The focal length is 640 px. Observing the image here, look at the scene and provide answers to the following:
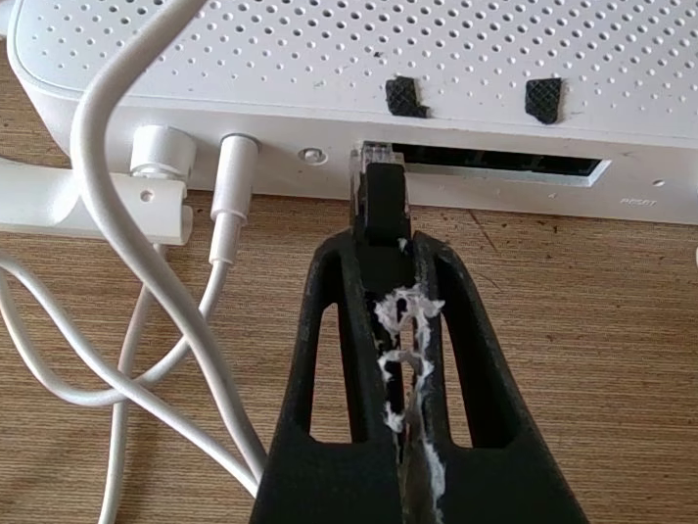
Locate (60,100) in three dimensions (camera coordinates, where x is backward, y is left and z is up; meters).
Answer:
(-0.130, 0.060, 0.033)

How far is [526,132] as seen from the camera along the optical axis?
13.3cm

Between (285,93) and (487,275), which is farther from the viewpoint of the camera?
(487,275)

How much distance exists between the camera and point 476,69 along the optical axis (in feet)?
0.448

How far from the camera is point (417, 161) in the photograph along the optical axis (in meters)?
0.147

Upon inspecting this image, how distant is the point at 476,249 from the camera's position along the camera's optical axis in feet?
0.527

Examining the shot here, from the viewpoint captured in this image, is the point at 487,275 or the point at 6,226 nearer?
the point at 6,226

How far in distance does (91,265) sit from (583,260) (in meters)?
0.120

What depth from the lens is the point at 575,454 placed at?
0.467 feet

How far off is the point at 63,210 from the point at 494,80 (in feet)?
0.307

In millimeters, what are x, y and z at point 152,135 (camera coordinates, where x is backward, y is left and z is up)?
(-134, 42, 27)

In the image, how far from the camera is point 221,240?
0.425 feet

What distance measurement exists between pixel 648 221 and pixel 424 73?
0.073 metres

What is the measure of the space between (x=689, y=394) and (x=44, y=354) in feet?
0.484

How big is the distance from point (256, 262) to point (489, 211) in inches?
2.36

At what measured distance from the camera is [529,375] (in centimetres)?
14.9

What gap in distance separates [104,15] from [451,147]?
0.261 feet

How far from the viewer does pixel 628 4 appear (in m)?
0.147

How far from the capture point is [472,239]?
0.530ft

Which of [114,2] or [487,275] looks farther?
[487,275]

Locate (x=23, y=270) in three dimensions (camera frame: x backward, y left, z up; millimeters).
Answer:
(-139, 72, -2)
